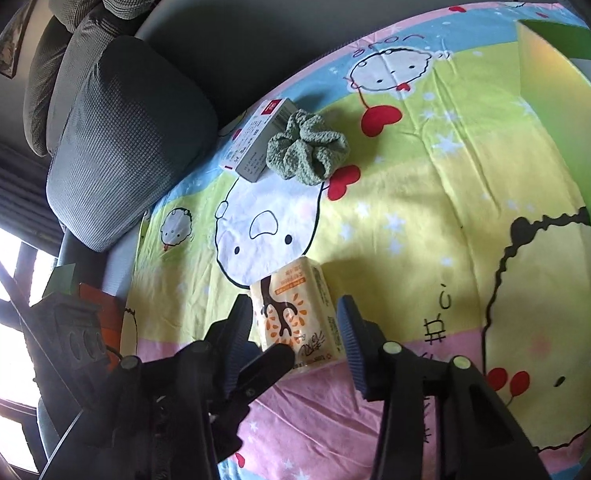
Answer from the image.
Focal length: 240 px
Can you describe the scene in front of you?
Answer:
I see a colourful cloth printed with cartoon characters, stars and red hearts, with a small printed pack, a green scrunchie and a white box resting on it. My black gripper fingers reach in from the bottom, on either side of the pack. Grey cushions and a bright window are on the left.
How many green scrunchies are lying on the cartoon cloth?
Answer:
There is one green scrunchie on the cloth.
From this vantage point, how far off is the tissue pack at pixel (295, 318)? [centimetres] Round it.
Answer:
About 14 cm.
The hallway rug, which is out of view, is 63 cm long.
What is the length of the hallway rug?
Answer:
The hallway rug is 63 cm long.
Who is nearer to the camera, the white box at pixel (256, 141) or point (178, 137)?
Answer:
The white box at pixel (256, 141).
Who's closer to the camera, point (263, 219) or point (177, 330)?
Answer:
Point (263, 219).
